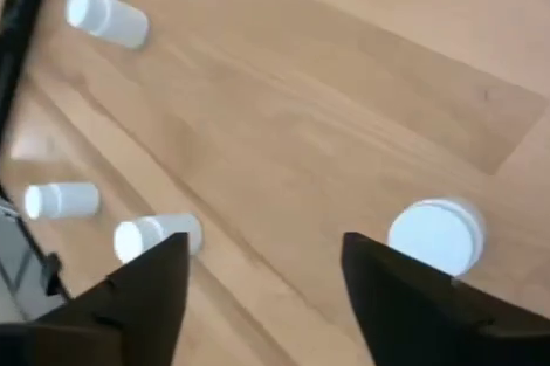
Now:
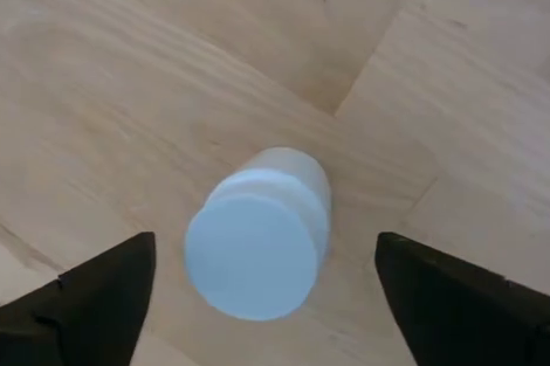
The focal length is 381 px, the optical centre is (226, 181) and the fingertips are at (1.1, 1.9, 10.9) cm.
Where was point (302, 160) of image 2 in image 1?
[467, 203]
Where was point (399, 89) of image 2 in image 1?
[547, 161]
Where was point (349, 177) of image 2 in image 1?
[503, 220]
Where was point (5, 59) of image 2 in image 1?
[265, 131]
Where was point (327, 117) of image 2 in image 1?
[486, 176]
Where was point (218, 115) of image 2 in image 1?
[404, 171]
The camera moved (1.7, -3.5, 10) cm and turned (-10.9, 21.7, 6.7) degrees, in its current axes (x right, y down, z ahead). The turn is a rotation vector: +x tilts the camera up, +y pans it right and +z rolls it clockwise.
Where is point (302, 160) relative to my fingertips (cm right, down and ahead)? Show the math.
Same point in image 1: (467, 203)
Lens distortion: small
With the camera's turn undone = (467, 203) rotated by (10.9, -21.7, -6.7) degrees = (296, 115)
Parallax in y = 115 − 160 = -45 px
Pixels from centre = 115 − 181 = -66 px
Depth = (focal length × move down − pixels from centre × move ahead) / parallax = (381 × (-3.5) − (-66) × 10) / (-45) = (-1333.5 − (-660)) / (-45) = -673.5 / (-45) = 15.0 cm
Right of the camera = (x − centre x) × depth / focal length = (302 − 226) × 15.0 / 381 = 3.0 cm
Down from the camera = (y − centre y) × depth / focal length = (160 − 181) × 15.0 / 381 = -0.8 cm
From the fingertips = (right, down, depth) − fingertips = (3.0, -0.8, 15.0) − (1.1, 1.9, 10.9) = (1.9, -2.7, 4.1) cm
If I closed now, would that point be between the fingertips? no
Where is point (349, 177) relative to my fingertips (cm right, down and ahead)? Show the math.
Same point in image 1: (503, 220)
Lens distortion: small
With the camera's turn undone = (503, 220) rotated by (10.9, -21.7, -6.7) degrees = (322, 126)
Parallax in y = 126 − 177 = -51 px
Pixels from centre = 126 − 181 = -55 px
Depth = (focal length × move down − pixels from centre × move ahead) / parallax = (381 × (-3.5) − (-55) × 10) / (-51) = (-1333.5 − (-550)) / (-51) = -783.5 / (-51) = 15.4 cm
Right of the camera = (x − centre x) × depth / focal length = (349 − 226) × 15.4 / 381 = 5.0 cm
Down from the camera = (y − centre y) × depth / focal length = (177 − 181) × 15.4 / 381 = -0.2 cm
From the fingertips = (right, down, depth) − fingertips = (5.0, -0.2, 15.4) − (1.1, 1.9, 10.9) = (3.9, -2.1, 4.5) cm
If I closed now, would that point be between the fingertips? no
